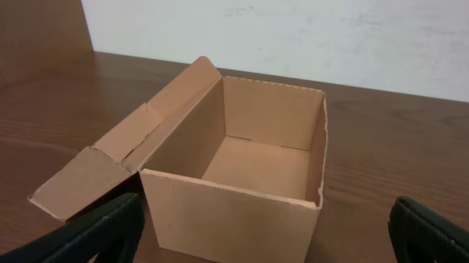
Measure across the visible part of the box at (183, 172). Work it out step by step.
Physical size ≈ 22.6 cm
Edge pixels: (163, 246), (213, 66)
Apparent size = √((213 - 163)² + (246 - 66)²) = 187 px
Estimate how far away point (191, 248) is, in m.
0.248
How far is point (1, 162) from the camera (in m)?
0.336
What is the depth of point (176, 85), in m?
0.397
